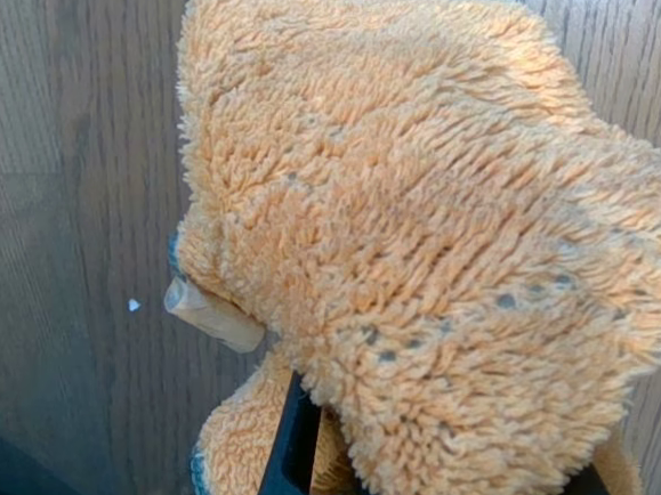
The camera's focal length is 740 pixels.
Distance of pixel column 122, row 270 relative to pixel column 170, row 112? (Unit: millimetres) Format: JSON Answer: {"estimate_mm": 104}
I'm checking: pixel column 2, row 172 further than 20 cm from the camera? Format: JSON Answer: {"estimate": true}
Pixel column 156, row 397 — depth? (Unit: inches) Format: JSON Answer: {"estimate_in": 19.0}
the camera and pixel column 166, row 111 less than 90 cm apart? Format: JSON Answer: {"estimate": true}
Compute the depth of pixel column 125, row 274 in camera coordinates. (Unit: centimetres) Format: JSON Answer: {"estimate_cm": 45.2}
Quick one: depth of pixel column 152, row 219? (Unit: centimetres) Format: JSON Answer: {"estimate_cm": 43.7}
